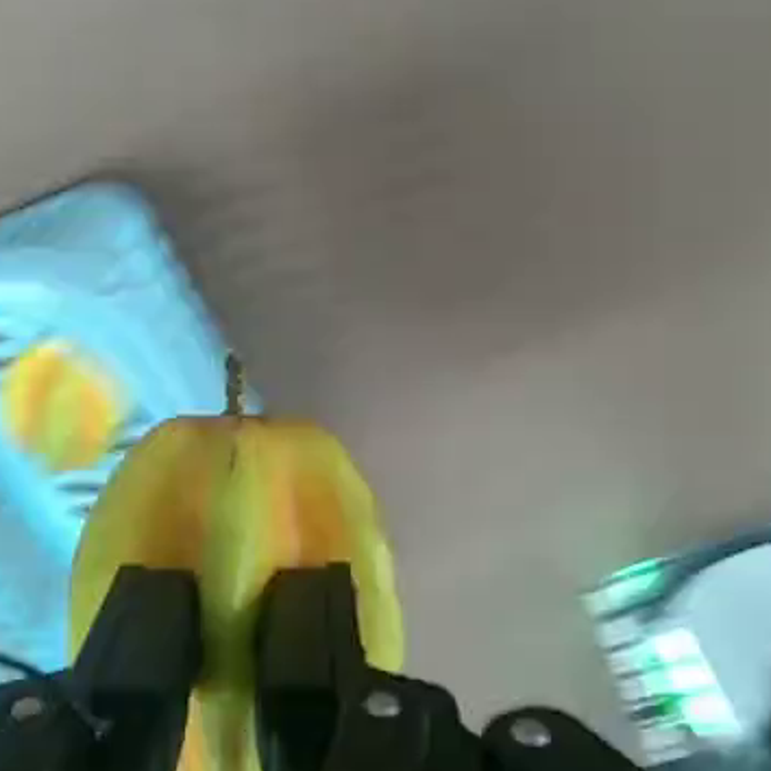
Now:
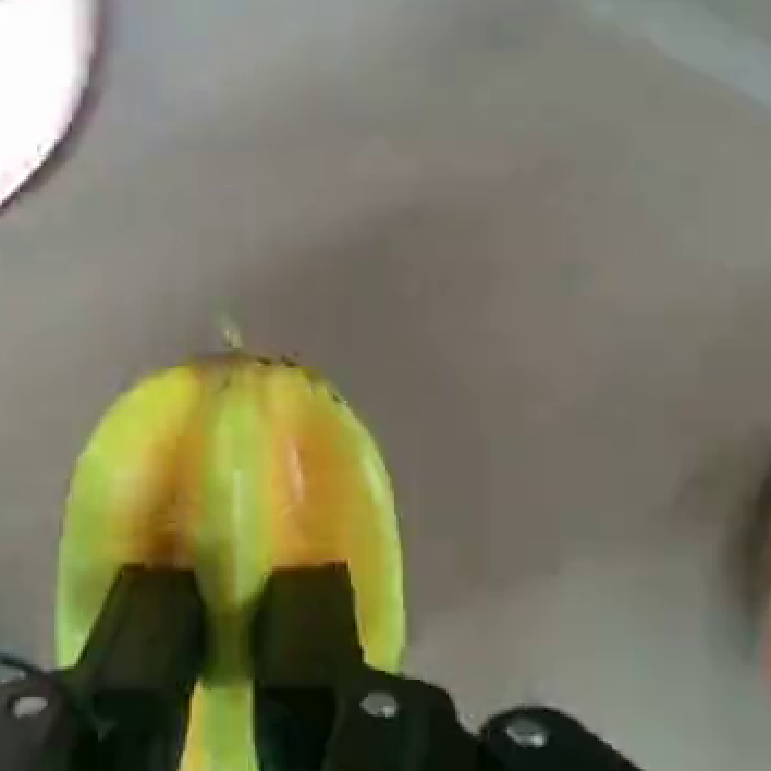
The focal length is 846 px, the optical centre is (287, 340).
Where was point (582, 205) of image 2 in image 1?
out of view
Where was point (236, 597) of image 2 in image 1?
moved
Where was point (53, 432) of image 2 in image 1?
[319, 65]
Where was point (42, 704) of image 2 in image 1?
on the gripper
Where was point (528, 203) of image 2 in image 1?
out of view
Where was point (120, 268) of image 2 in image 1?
out of view
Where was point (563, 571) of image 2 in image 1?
out of view
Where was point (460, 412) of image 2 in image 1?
[744, 24]
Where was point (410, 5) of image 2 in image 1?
out of view
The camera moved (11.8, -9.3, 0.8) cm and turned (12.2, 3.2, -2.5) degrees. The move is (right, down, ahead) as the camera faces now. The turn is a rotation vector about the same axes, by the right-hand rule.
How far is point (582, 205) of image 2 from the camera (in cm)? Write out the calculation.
Same point in image 1: out of view, so can't triangulate
Estimated depth ≈ 40.7 cm
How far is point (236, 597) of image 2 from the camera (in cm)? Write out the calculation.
Same point in image 1: it moved, so can't triangulate
Estimated depth ≈ 13.5 cm
